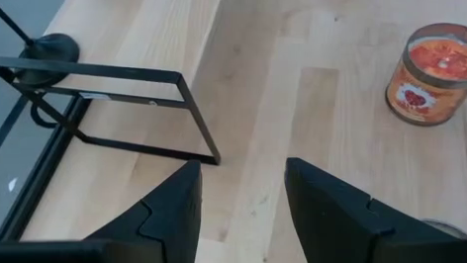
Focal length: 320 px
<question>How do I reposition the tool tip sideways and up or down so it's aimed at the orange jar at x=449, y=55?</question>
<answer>23.5 centimeters right / 0.1 centimeters up</answer>
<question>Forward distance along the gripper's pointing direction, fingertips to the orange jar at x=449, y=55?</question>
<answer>23.2 centimeters</answer>
